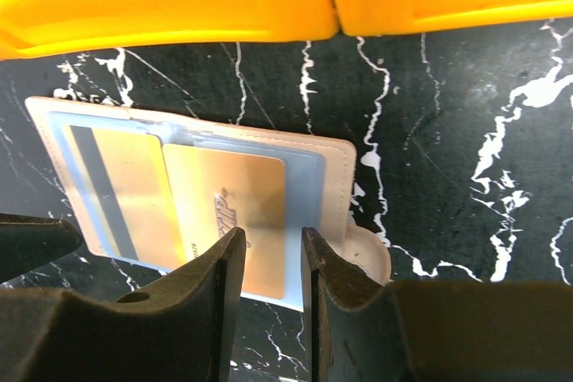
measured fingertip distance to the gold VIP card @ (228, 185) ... 3.1 cm
